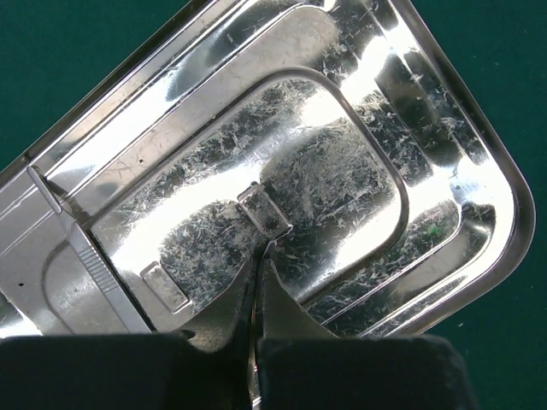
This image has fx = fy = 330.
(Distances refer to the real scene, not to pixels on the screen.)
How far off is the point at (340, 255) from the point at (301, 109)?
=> Approximately 6.6 cm.
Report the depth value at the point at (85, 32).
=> Approximately 14.0 cm.
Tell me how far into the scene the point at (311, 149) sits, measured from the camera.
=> Approximately 14.4 cm.
